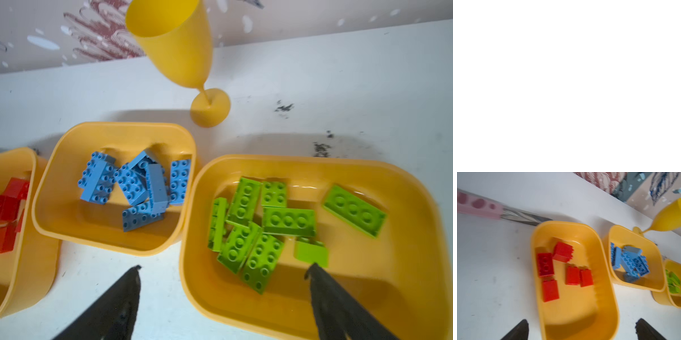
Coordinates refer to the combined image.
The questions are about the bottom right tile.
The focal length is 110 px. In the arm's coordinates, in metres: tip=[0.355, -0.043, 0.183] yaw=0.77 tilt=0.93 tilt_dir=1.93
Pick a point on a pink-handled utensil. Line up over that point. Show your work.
Pink-handled utensil: pixel (460, 202)
Where the gripper would land: (542, 314)
Offset right in the picture ≈ -0.160 m
Offset up in the picture ≈ 0.169 m
Picture right, in the arm's axes = (cos(yaw), sin(yaw)) = (cos(0.77), sin(0.77)) = (0.718, 0.696)
Picture up, in the arm's axes = (-sin(yaw), cos(yaw)) = (-0.696, 0.718)
Move = offset right × picture right + offset up × picture up = -0.160 × (0.718, 0.696) + 0.169 × (-0.696, 0.718) = (-0.233, 0.010) m
Goal = tip + move = (0.355, -0.043) + (-0.233, 0.010) = (0.122, -0.033) m
Length of the move = √((-0.233)² + 0.010²) = 0.233 m
Lined up already (within 0.02 m)? 0.233 ≥ 0.02, so no
